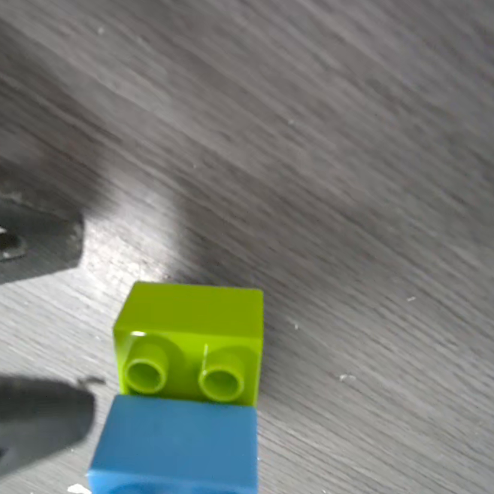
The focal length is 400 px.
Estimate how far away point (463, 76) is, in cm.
8.3
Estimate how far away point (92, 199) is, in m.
0.110
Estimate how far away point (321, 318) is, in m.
0.118
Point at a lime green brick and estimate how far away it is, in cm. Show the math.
Location: (189, 332)
Edge pixels: (114, 337), (262, 348)
Size in pixels = sqrt((262 - 114)^2 + (348 - 337)^2) = 148 px
Physical size: about 3.0 cm
Distance = focal length * physical size / size in pixels = 400 * 3.0 / 148 = 8.1 cm
